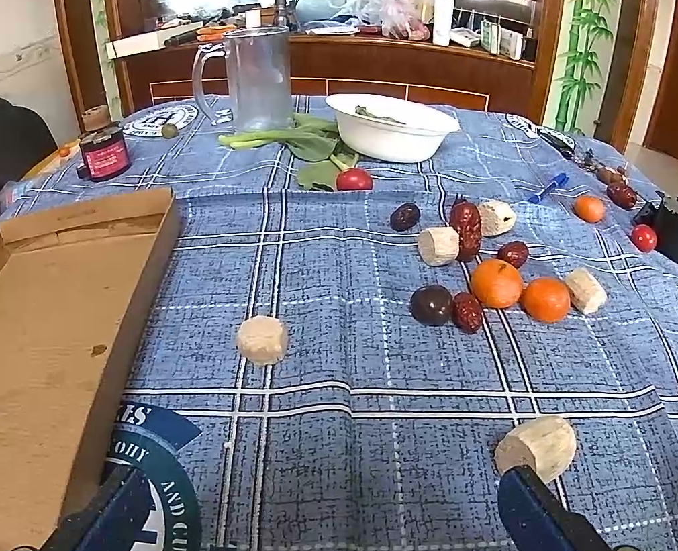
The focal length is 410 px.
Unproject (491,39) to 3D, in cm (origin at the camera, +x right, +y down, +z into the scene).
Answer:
(36.4, -59.0, 84.0)

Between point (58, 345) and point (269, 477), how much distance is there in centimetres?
17.5

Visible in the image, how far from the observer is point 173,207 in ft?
1.012

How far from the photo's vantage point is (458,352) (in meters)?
0.239

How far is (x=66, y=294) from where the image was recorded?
0.271 meters

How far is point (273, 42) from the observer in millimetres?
431

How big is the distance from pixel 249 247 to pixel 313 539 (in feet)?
0.739

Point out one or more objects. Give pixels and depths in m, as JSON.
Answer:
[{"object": "cardboard tray", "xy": [11, 358], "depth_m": 0.218}]

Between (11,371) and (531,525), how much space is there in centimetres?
30.0

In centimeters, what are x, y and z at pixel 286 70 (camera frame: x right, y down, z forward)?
(-6.1, -25.8, 46.7)

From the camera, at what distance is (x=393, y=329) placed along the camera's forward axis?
0.821 ft

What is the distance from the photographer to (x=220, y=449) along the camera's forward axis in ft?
0.600

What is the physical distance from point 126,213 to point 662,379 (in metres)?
0.440

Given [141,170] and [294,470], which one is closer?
[294,470]

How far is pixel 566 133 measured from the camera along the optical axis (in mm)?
625

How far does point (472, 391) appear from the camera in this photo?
216 mm

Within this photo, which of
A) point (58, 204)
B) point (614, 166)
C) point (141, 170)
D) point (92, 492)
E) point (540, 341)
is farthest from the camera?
point (614, 166)

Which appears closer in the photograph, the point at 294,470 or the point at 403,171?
the point at 294,470
